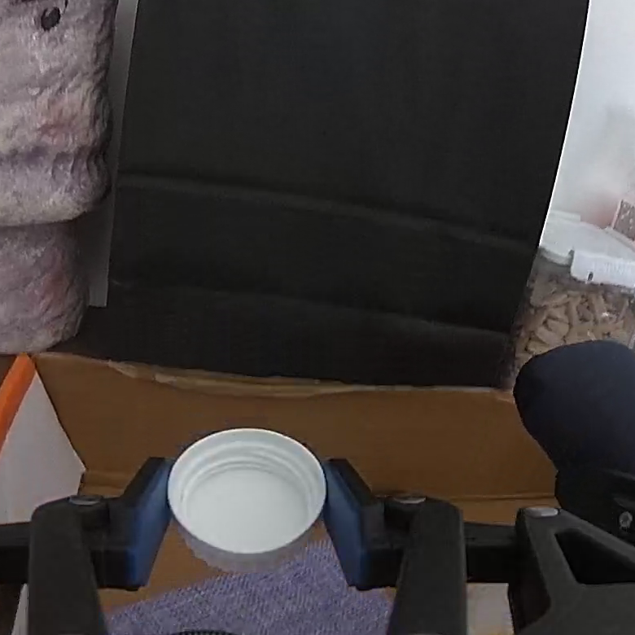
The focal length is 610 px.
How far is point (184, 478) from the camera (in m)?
0.134
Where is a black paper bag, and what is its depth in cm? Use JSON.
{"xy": [337, 129], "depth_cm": 32.9}
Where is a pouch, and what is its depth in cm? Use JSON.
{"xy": [622, 413], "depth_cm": 17.9}
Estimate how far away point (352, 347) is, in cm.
38.2
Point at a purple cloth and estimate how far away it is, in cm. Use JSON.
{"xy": [256, 601], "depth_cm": 22.4}
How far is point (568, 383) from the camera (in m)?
0.195
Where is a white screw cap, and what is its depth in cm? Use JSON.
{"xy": [247, 499], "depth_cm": 13.4}
